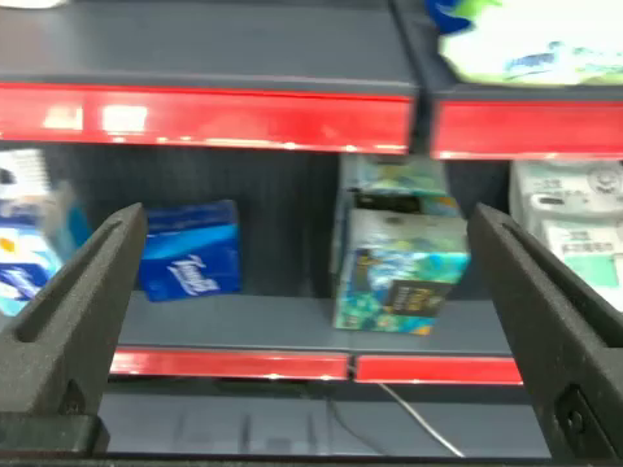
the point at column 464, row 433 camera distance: 98.6 centimeters.
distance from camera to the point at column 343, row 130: 31.8 centimeters.
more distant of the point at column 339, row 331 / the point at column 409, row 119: The point at column 339, row 331.
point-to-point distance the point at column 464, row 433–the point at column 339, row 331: 52.0 centimeters.
